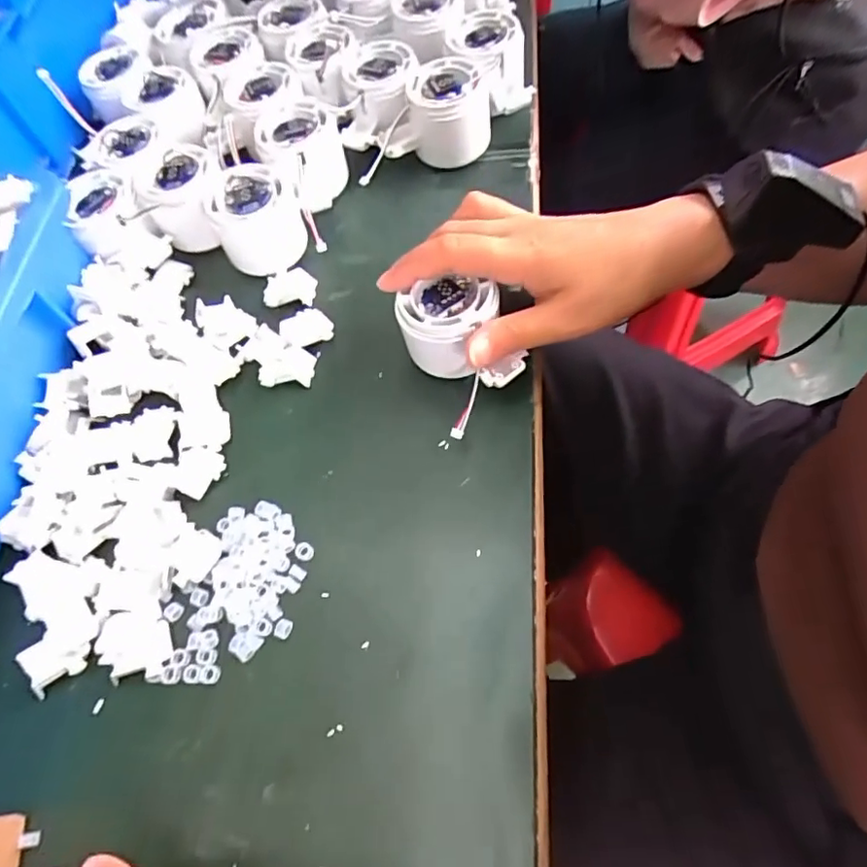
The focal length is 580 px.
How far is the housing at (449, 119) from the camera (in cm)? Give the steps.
Edge pixels: (449, 56), (449, 170)
Physical size ≈ 8.4 cm
Size in pixels = 170 − 56 = 114 px
Distance = focal length × physical size / size in pixels = 580 × 8.4 / 114 = 42.7 cm
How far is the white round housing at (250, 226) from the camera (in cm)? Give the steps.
Edge pixels: (233, 166), (278, 271)
Physical size ≈ 7.8 cm
Size in pixels = √((278 − 233)² + (271 − 166)²) = 114 px
Distance = focal length × physical size / size in pixels = 580 × 7.8 / 114 = 39.7 cm
